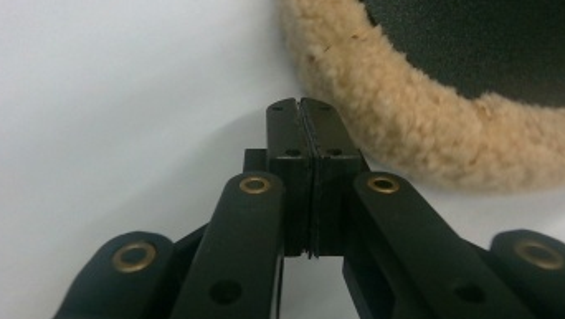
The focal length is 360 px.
depth at the surface at (32, 53) (cm): 11.5
depth at the surface at (326, 290) (cm): 10.8
distance the surface at (238, 114) to the surface at (88, 73) (cm): 5.1
range to the surface at (55, 121) (cm): 11.1
the surface at (220, 4) distance from the surface at (32, 53) (cm): 6.5
real distance the surface at (55, 121) to the surface at (326, 290) (cm): 9.9
the surface at (238, 114) observed depth (cm): 11.8
